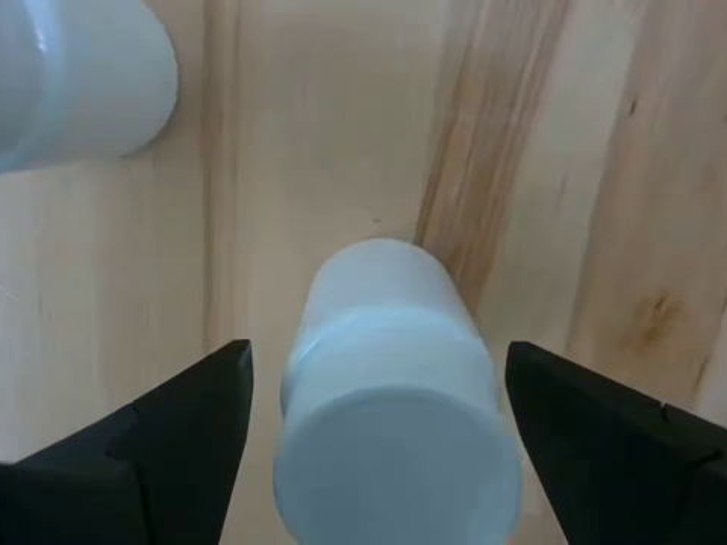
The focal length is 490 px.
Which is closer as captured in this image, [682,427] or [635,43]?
[682,427]

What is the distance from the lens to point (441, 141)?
13.4 centimetres

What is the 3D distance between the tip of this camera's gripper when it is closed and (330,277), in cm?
2.6

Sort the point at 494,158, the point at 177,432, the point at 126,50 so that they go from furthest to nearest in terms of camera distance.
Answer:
the point at 494,158 > the point at 126,50 > the point at 177,432

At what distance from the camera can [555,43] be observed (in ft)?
0.418

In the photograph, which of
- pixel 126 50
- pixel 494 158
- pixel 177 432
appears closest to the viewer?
pixel 177 432

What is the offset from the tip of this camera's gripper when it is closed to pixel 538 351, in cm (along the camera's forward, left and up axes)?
(-1.0, -3.1, 0.4)

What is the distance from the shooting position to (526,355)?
0.099 m

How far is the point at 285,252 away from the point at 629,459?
0.098m

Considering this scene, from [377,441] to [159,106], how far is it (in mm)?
100

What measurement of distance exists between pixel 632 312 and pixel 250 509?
0.137 m

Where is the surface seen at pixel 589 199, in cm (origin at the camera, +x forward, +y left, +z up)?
(13.7, -6.2, 2.0)

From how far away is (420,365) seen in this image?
0.231 feet

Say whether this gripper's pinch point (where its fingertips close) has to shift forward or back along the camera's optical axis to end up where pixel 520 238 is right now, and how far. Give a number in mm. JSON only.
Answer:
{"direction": "forward", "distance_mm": 30}

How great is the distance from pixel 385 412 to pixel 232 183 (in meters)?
0.092

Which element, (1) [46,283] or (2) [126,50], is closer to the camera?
(2) [126,50]

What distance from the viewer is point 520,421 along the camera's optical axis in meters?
0.099

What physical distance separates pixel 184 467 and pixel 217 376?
1.9cm

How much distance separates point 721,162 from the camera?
135 mm

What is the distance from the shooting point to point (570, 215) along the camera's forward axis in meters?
0.138

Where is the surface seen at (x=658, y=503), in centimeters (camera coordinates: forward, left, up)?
(6.5, -3.8, -3.0)

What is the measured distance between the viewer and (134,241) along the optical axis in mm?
139

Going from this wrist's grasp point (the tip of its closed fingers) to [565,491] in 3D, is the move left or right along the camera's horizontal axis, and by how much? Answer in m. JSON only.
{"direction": "right", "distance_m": 0.030}

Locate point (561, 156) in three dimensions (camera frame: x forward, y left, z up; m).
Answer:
(0.134, -0.053, 0.031)

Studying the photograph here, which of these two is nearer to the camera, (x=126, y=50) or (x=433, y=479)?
(x=433, y=479)

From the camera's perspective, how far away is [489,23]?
0.126m

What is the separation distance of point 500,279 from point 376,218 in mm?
40
